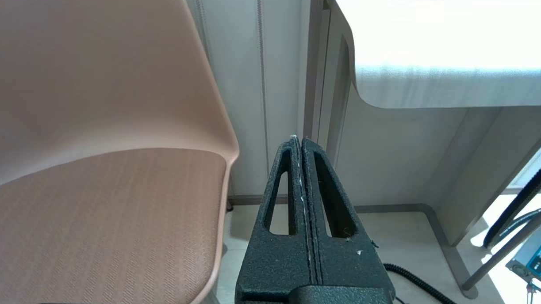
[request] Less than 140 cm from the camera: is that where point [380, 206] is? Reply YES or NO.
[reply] YES
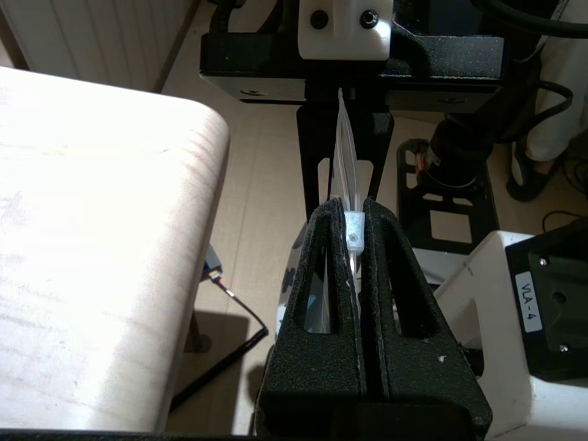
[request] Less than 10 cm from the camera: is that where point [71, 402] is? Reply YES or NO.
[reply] NO
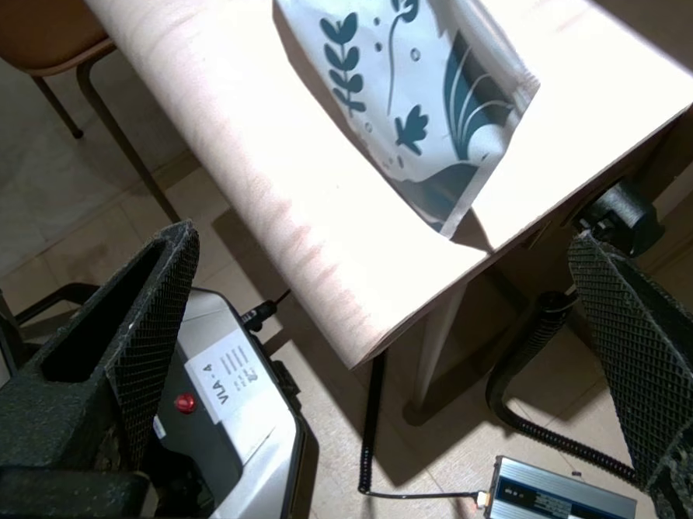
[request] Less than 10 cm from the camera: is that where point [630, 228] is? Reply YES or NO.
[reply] NO
